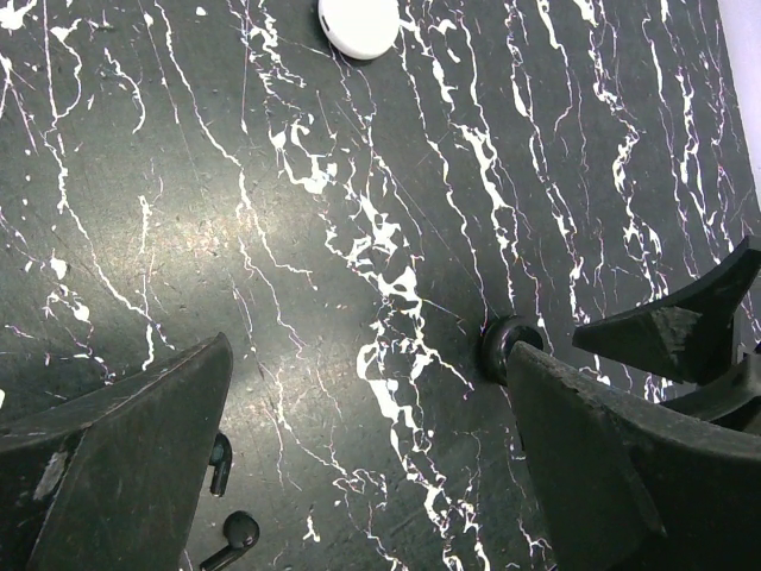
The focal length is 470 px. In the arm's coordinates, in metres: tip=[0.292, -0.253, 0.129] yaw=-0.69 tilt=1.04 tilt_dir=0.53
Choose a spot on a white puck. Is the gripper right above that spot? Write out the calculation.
White puck: at (358, 26)
Spot straight below the gripper: (260, 336)
Gap right in the picture ≈ 0.047 m
Gap up in the picture ≈ 0.177 m
Picture right, in the arm's axes = (cos(yaw), sin(yaw)) = (cos(-0.69), sin(-0.69)) = (0.771, -0.637)
Picture up, in the arm's axes = (-sin(yaw), cos(yaw)) = (0.637, 0.771)
Move = gap right × picture right + gap up × picture up = 0.047 × (0.771, -0.637) + 0.177 × (0.637, 0.771) = (0.149, 0.107) m
Target = tip + move = (0.292, -0.253) + (0.149, 0.107) = (0.441, -0.146) m
Length of the move = √(0.149² + 0.107²) = 0.183 m
Lined up (within 0.02 m)? 0.183 ≥ 0.02, so no
